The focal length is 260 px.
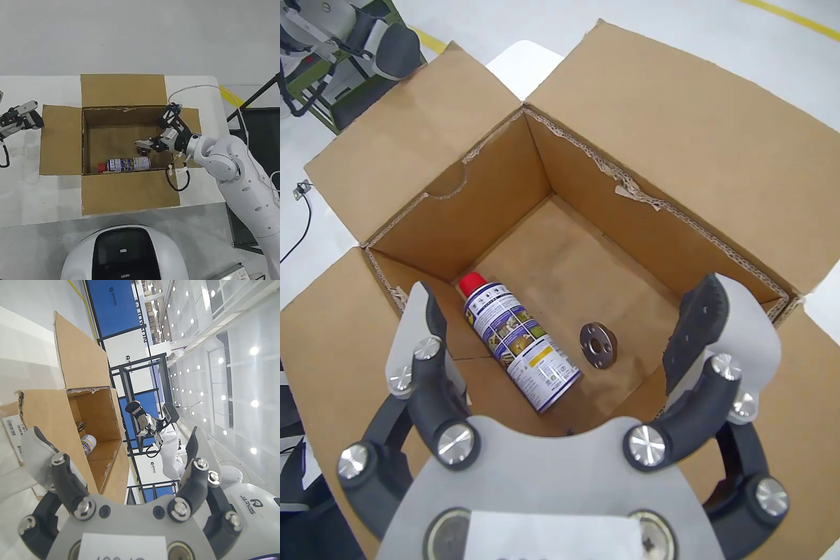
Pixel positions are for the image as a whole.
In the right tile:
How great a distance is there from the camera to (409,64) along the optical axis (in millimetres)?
263

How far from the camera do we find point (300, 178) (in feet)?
4.687

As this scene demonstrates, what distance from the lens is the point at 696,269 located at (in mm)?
238

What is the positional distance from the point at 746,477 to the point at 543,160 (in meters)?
0.355

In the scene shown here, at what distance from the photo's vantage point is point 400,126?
0.867 ft

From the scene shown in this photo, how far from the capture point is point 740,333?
0.240 ft

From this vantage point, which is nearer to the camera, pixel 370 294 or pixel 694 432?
pixel 694 432

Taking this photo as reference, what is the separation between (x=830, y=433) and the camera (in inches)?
5.64

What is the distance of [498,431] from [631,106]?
26.8 centimetres

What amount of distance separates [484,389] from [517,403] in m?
0.048

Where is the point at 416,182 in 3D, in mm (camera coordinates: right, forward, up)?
(-151, 261, 102)

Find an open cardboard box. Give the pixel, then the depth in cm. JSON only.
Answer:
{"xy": [698, 148], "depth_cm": 19.8}

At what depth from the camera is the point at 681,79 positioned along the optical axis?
0.692 feet

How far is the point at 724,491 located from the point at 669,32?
2190 mm

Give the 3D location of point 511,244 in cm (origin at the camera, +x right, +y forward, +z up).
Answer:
(-7.6, 39.7, 5.5)

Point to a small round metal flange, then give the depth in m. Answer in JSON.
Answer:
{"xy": [597, 345], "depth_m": 0.306}

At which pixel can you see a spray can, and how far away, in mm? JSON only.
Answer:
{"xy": [521, 347], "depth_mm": 288}

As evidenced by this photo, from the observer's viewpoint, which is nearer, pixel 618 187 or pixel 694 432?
pixel 694 432

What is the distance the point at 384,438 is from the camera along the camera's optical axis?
0.074 meters

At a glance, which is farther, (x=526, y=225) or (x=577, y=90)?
(x=526, y=225)
